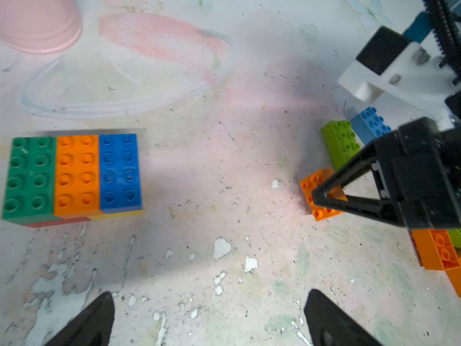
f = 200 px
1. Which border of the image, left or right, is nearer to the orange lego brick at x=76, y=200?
left
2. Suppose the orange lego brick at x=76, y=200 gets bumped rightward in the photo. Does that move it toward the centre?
yes
